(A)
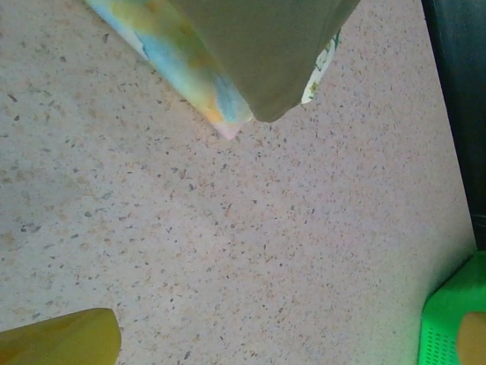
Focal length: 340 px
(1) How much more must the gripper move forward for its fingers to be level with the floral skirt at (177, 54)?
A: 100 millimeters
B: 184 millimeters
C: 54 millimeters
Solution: A
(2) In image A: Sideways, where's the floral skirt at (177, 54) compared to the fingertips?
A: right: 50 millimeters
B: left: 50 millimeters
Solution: B
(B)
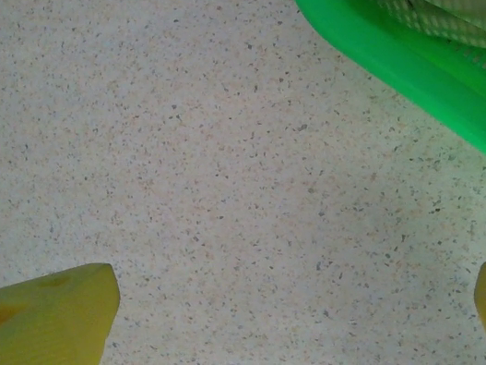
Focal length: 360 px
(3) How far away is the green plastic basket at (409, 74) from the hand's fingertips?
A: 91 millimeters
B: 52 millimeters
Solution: A
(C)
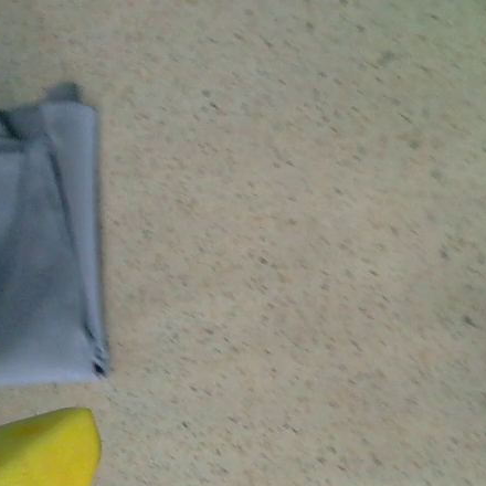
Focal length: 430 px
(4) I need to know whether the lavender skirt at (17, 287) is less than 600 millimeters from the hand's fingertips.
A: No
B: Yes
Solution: B
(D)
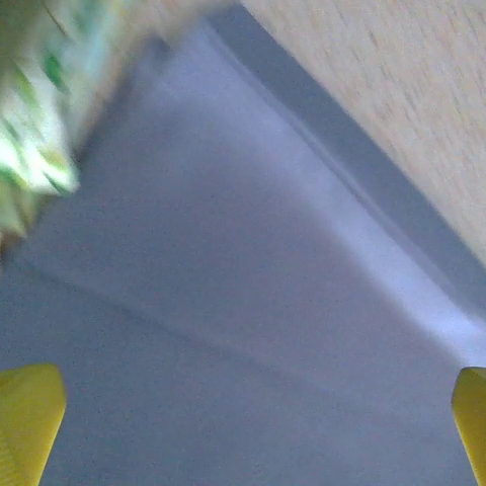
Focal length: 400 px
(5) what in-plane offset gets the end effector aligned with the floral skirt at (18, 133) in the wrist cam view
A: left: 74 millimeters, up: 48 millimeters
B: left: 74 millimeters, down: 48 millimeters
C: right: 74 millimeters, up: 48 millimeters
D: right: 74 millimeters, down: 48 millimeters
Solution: A
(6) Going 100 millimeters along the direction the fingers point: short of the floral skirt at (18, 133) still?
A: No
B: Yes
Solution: A
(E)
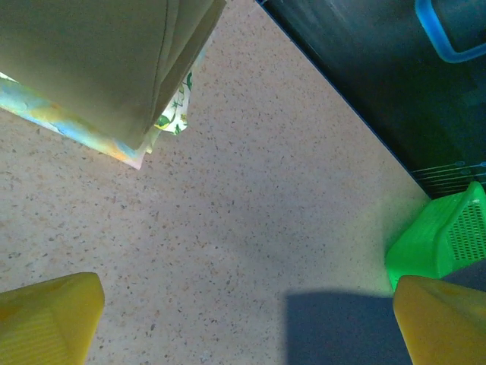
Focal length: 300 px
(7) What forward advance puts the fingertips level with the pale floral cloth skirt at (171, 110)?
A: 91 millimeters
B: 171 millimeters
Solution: B
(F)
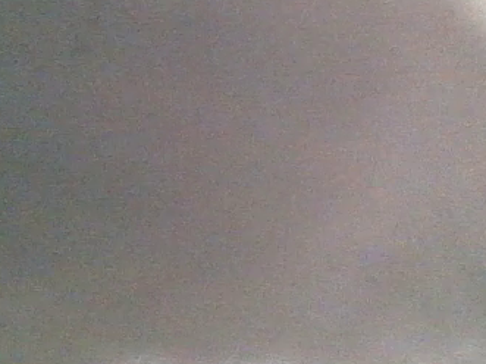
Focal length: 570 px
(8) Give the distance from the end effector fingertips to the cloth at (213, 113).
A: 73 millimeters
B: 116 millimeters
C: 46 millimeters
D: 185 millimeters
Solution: A
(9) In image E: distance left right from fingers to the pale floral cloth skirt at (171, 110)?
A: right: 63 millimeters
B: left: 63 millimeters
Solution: B
